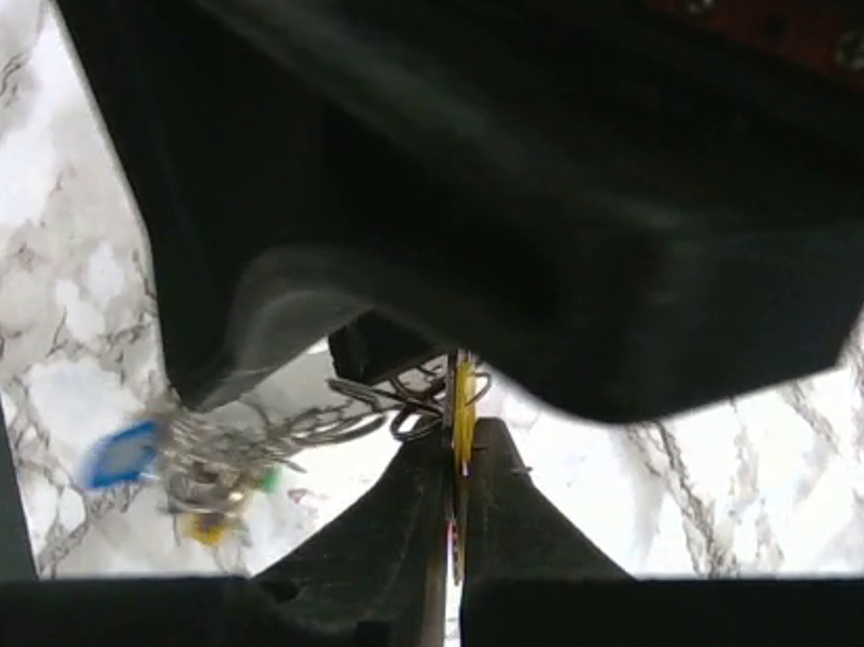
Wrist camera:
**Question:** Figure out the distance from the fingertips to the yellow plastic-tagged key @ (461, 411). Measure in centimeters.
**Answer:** 2.0 centimeters

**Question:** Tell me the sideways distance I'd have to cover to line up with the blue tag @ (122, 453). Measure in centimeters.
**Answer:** left by 15.2 centimeters

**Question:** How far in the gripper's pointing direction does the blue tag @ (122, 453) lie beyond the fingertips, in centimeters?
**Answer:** 10.2 centimeters

